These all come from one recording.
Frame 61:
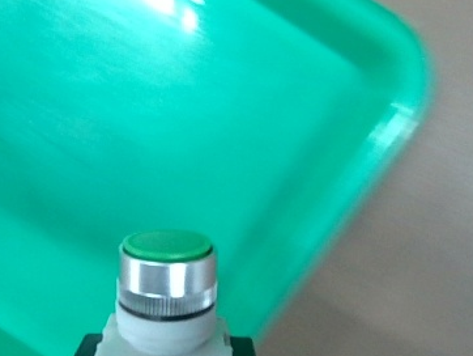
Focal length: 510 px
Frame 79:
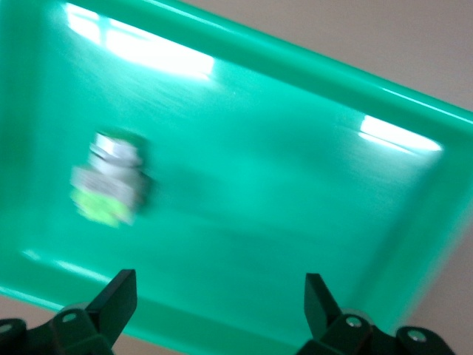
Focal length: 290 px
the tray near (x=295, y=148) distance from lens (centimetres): 21.1
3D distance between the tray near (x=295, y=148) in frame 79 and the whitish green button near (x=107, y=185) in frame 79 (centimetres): 13.5
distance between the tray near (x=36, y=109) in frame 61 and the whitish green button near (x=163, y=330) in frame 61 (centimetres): 15.6
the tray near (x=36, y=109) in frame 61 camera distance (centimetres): 24.0
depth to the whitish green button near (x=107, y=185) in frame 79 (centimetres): 19.4
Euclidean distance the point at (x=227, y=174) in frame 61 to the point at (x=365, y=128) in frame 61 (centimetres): 6.5
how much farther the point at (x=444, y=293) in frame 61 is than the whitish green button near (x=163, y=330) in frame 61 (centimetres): 12.1
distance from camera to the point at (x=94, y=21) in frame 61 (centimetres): 23.1
